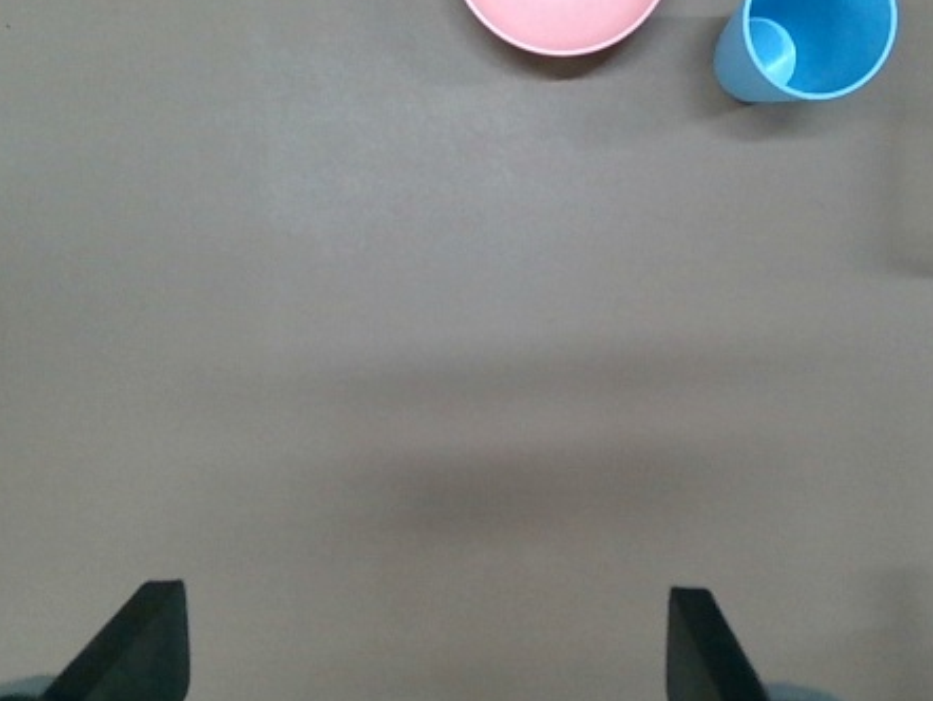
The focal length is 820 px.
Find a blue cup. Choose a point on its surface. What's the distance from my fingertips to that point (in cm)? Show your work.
Where the fingertips would meet: pixel (434, 604), depth: about 16.4 cm
Blue cup: pixel (809, 34), depth: about 51.6 cm
Ahead = object depth - fingertip depth = 51.6 - 16.4 = 35.2 cm
Right of the fingertips: about 21.5 cm
Down from the fingertips: about -23.3 cm
Straight-line distance = sqrt(ahead^2 + right^2 + down^2) = sqrt(35.2^2 + 21.5^2 + (-23.3)^2) = 47.4 cm
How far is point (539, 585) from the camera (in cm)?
57.4
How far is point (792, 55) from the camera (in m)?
0.537
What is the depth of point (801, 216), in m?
0.552
